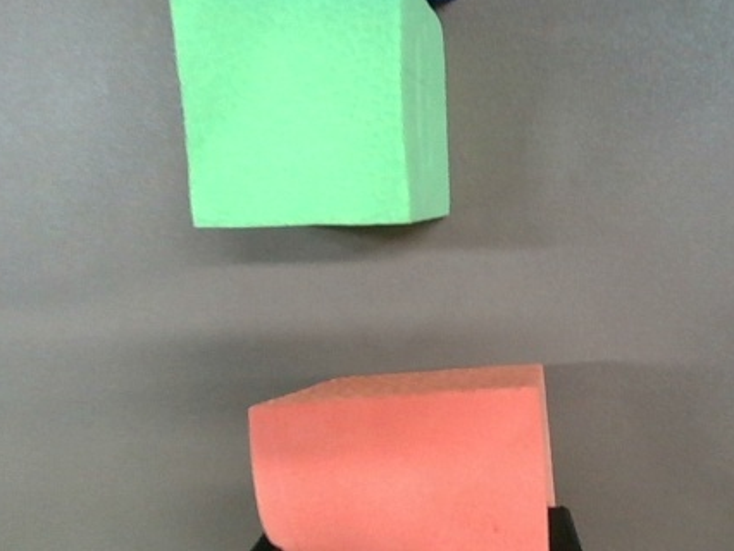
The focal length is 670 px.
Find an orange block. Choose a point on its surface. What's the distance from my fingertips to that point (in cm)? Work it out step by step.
Where the fingertips would meet: at (423, 534), depth ≈ 16.4 cm
Orange block: at (404, 486), depth ≈ 12.7 cm
Ahead = object depth − fingertip depth = 12.7 − 16.4 = -3.7 cm
Right of the fingertips ≈ -0.1 cm
Down from the fingertips ≈ -2.3 cm
Straight-line distance = √(ahead² + right² + down²) = √((-3.7)² + (-0.1)² + (-2.3)²) = 4.4 cm
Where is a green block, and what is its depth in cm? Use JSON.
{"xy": [312, 73], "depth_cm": 15.3}
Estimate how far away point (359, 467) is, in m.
0.128
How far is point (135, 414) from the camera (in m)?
0.243
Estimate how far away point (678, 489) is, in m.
0.219
